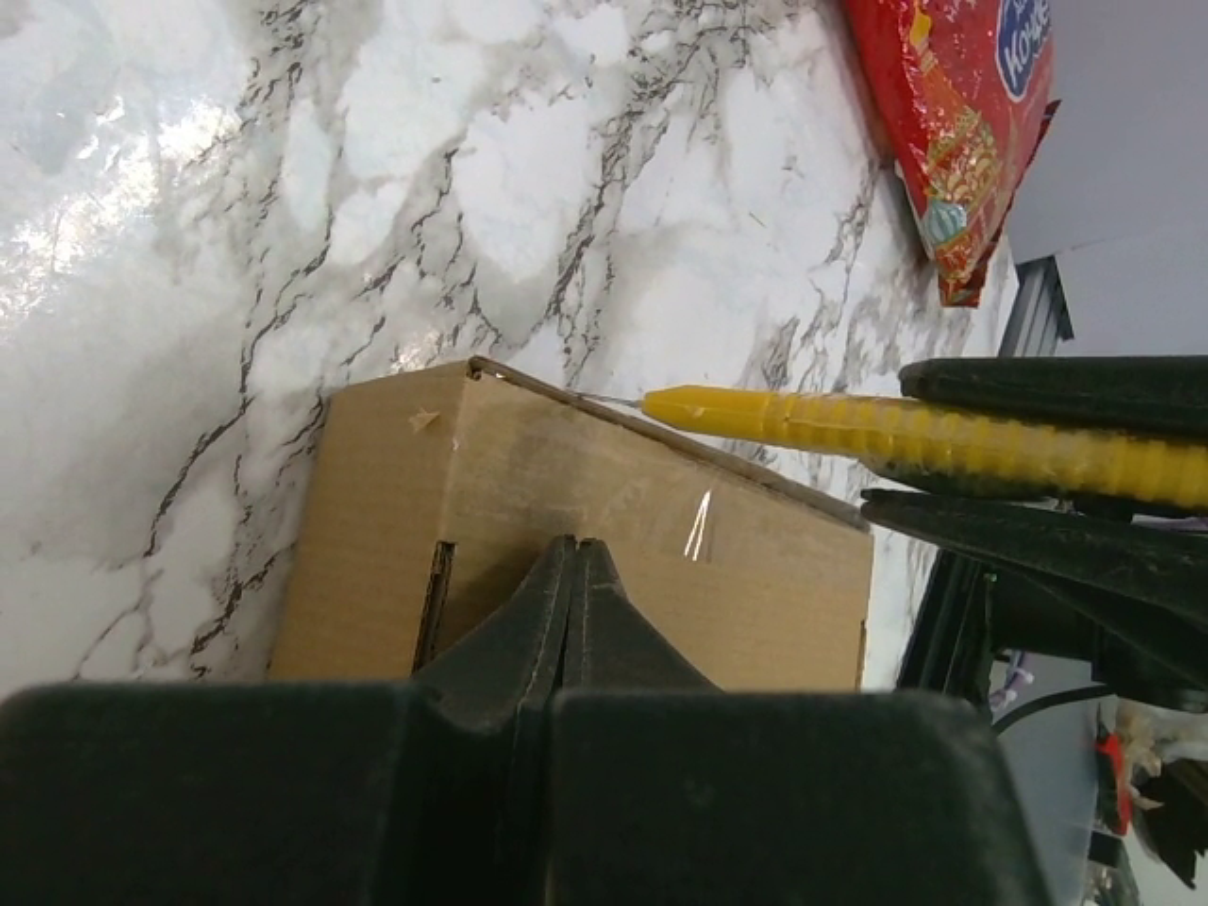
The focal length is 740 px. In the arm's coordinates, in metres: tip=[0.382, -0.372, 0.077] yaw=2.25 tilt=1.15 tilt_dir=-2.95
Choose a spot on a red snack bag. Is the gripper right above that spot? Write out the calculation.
Red snack bag: at (957, 70)
Going straight down, the gripper lands at: (577, 555)
Gap right in the picture ≈ 0.268 m
Gap up in the picture ≈ 0.226 m
Picture right, in the arm's axes = (cos(yaw), sin(yaw)) = (cos(2.25), sin(2.25)) = (-0.628, 0.778)
Picture up, in the arm's axes = (-sin(yaw), cos(yaw)) = (-0.778, -0.628)
Move = gap right × picture right + gap up × picture up = 0.268 × (-0.628, 0.778) + 0.226 × (-0.778, -0.628) = (-0.344, 0.067) m
Target = tip + move = (0.382, -0.372) + (-0.344, 0.067) = (0.038, -0.305) m
Distance to move = √((-0.344)² + 0.067²) = 0.350 m
Lined up (within 0.02 m)? 0.350 ≥ 0.02, so no
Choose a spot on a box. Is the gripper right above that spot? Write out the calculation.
Box: at (455, 467)
Going straight down, the gripper lands at: (577, 555)
Gap right in the picture ≈ -0.027 m
Gap up in the picture ≈ 0.017 m
Picture right, in the arm's axes = (cos(yaw), sin(yaw)) = (cos(2.25), sin(2.25)) = (-0.628, 0.778)
Picture up, in the arm's axes = (-sin(yaw), cos(yaw)) = (-0.778, -0.628)
Move = gap right × picture right + gap up × picture up = -0.027 × (-0.628, 0.778) + 0.017 × (-0.778, -0.628) = (0.004, -0.032) m
Target = tip + move = (0.382, -0.372) + (0.004, -0.032) = (0.386, -0.404) m
Distance to move = √(0.004² + (-0.032)²) = 0.032 m
Lined up (within 0.02 m)? 0.032 ≥ 0.02, so no
